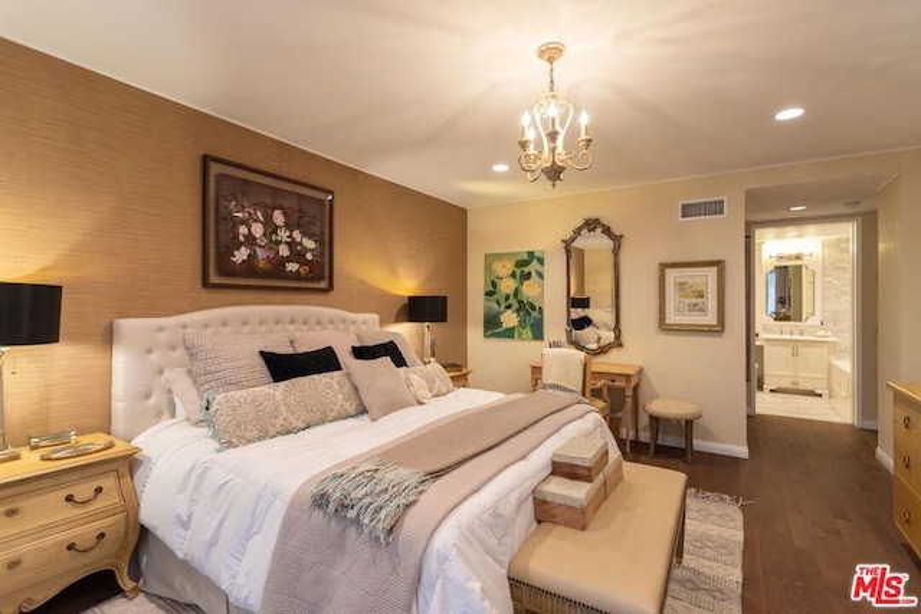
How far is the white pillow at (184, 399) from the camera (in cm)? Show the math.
Edges: (176, 368), (196, 425)
Actual span ≈ 31.8 cm
Apparent span = sqrt((196 - 176)^2 + (425 - 368)^2) = 60 px
Focal length ≈ 450 px
Depth = focal length * actual span / apparent span = 450 * 31.8 / 60 = 238.5 cm
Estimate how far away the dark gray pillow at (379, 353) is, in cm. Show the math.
Edges: (351, 348), (405, 359)
Actual span ≈ 38.8 cm
Apparent span = sqrt((405 - 351)^2 + (359 - 348)^2) = 55 px
Depth = focal length * actual span / apparent span = 450 * 38.8 / 55 = 317.5 cm
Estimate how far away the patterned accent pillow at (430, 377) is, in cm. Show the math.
Edges: (402, 370), (453, 389)
Actual span ≈ 38.5 cm
Apparent span = sqrt((453 - 402)^2 + (389 - 370)^2) = 54 px
Depth = focal length * actual span / apparent span = 450 * 38.5 / 54 = 320.8 cm
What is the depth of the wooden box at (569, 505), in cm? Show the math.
Edges: (533, 498), (605, 498)
Actual span ≈ 27.9 cm
Apparent span = 605 - 533 = 72 px
Depth = focal length * actual span / apparent span = 450 * 27.9 / 72 = 174.4 cm
